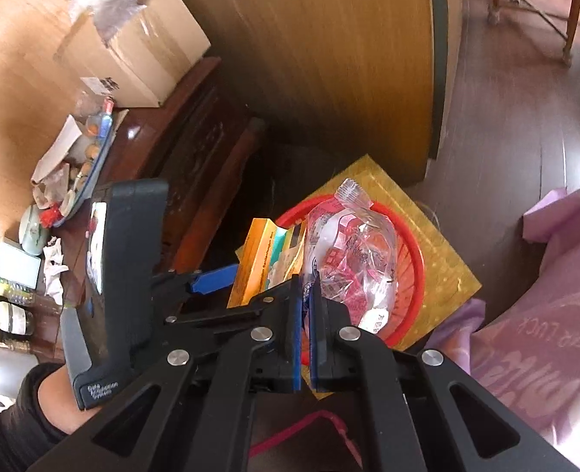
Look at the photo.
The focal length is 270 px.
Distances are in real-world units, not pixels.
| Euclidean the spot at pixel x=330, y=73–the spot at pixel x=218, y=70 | 8.8 inches. |
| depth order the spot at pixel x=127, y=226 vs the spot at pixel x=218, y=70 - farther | The spot at pixel x=218, y=70. |
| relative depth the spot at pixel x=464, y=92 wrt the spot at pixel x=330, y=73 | 8.6 inches. |
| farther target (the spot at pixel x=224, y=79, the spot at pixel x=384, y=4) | The spot at pixel x=224, y=79. |
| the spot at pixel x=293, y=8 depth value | 12.0 inches. |
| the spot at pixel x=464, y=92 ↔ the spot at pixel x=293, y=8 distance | 27.0 inches. |
